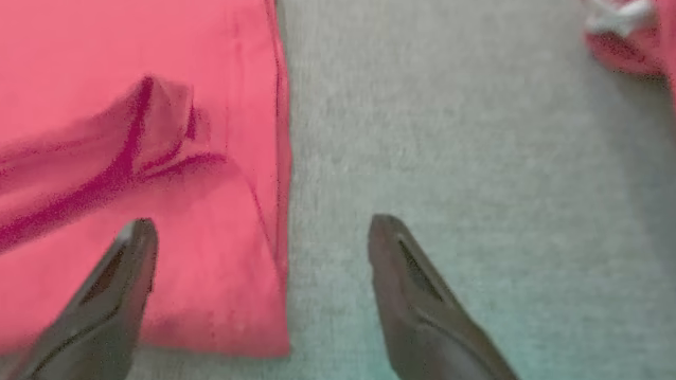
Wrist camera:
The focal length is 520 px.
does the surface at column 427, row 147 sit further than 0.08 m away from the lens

yes

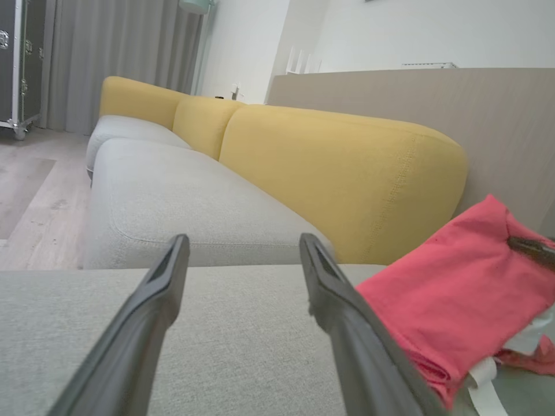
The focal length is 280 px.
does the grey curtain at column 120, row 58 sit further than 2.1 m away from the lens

yes

